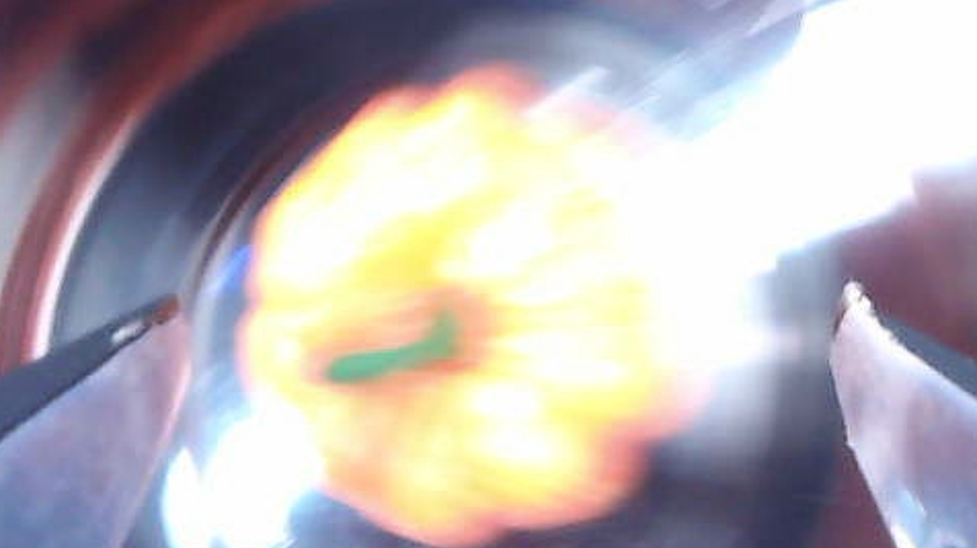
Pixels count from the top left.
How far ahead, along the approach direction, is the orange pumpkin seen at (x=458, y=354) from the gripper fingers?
approximately 1.2 centimeters
